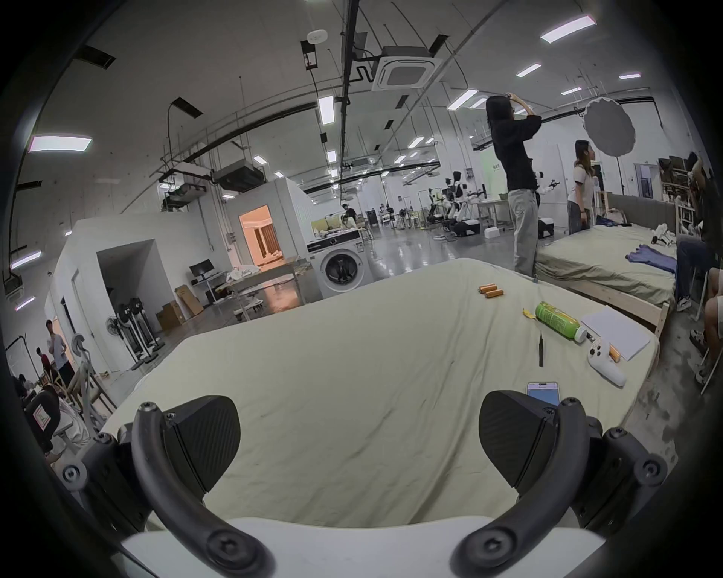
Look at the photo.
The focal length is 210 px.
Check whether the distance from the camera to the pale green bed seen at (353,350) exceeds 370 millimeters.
Yes.
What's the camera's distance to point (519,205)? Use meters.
1.222 meters.
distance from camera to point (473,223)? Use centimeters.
444.1 centimeters.
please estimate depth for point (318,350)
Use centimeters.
70.3 centimeters.
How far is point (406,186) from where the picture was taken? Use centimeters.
777.4 centimeters.
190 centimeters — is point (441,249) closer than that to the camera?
No.
